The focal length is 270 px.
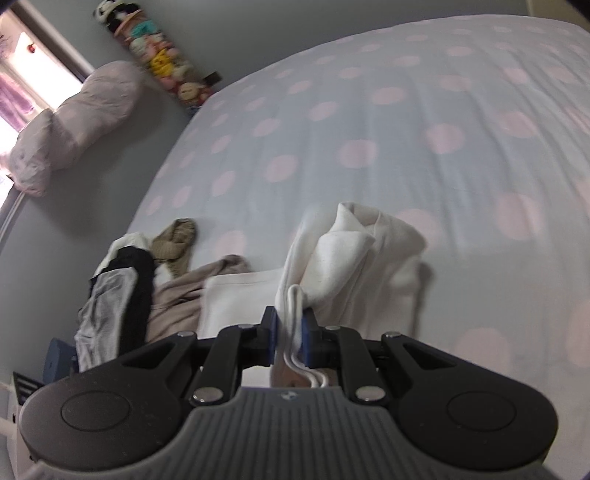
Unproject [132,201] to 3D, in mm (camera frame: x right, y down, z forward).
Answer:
(-978, -302, 1487)

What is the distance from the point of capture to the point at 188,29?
1347mm

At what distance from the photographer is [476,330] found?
9.11 inches

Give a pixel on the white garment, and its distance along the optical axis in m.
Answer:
(342, 265), 0.146 m

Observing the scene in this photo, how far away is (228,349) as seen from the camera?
0.261 feet

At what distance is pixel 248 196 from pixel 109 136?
1422mm

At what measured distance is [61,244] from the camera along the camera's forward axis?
1.078m

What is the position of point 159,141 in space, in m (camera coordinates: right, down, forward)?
(-0.909, -0.753, 1.658)

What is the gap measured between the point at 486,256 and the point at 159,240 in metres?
0.603

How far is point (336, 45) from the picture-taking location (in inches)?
29.54

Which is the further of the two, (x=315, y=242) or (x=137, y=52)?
(x=137, y=52)

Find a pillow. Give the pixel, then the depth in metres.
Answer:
(73, 122), 1.001 metres

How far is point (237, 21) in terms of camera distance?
4.239 ft

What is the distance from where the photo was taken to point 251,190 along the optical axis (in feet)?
1.712

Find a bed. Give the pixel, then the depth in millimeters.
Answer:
(406,129), 413 millimeters

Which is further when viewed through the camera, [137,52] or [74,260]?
[137,52]

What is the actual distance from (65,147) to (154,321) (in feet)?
3.983

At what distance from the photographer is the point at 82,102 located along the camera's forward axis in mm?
1065

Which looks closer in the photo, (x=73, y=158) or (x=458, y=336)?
(x=458, y=336)

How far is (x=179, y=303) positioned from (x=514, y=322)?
0.484 m
